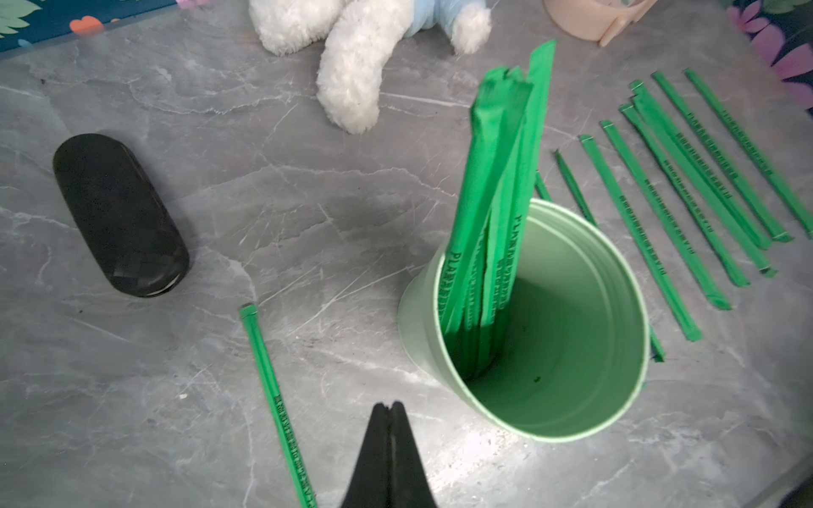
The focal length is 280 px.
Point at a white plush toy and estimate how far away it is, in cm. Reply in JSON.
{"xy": [365, 25], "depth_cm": 26.6}
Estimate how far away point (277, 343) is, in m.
0.264
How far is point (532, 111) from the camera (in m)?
0.105
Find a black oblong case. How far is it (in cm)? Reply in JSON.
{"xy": [123, 219], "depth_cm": 24.4}
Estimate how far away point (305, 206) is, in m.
0.295
